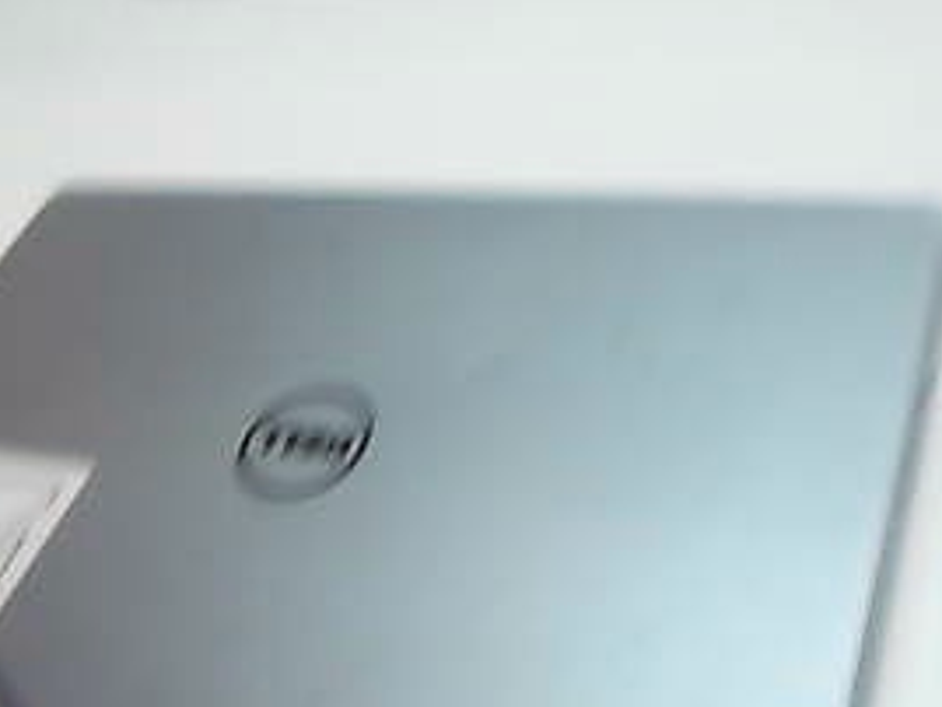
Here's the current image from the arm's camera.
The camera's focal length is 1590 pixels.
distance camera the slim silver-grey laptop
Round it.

0.40 metres.

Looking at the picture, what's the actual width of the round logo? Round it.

0.04 metres.

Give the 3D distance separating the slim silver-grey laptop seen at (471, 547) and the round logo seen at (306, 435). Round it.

0.07 metres.

